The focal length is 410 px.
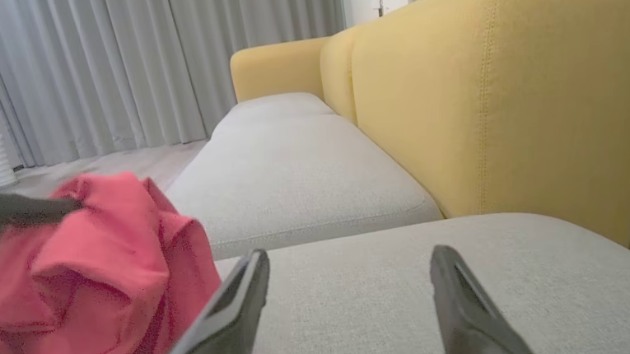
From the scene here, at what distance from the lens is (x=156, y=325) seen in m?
0.193

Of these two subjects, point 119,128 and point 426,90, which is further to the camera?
point 119,128

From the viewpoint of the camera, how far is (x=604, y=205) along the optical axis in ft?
2.027

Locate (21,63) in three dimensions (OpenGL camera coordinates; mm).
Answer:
(-2349, 897, -3495)

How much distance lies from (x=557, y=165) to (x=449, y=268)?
0.606m

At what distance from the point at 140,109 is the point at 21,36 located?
1003 millimetres

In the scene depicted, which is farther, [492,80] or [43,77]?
[43,77]

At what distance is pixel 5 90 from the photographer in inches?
138.62

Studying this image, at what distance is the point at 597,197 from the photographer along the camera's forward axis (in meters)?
0.613

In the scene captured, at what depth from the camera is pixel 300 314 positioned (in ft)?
1.113

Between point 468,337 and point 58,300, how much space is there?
17.7cm

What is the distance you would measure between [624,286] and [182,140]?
3736 mm

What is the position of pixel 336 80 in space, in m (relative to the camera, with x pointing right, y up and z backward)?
(0.105, 0.452, -1.987)

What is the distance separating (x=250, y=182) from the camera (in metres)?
0.809

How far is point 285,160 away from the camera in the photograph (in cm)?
93.4

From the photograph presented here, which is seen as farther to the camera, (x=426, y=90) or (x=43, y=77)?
(x=43, y=77)

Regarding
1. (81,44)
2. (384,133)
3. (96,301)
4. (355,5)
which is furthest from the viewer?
(81,44)

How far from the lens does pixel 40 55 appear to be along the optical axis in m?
3.493

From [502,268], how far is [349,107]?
1451 millimetres

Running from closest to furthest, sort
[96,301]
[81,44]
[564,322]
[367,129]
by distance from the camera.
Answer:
[96,301]
[564,322]
[367,129]
[81,44]

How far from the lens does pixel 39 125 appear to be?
3.610 meters

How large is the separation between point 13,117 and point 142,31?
1299 mm

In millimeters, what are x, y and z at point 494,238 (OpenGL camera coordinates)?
(201, -68, -436)
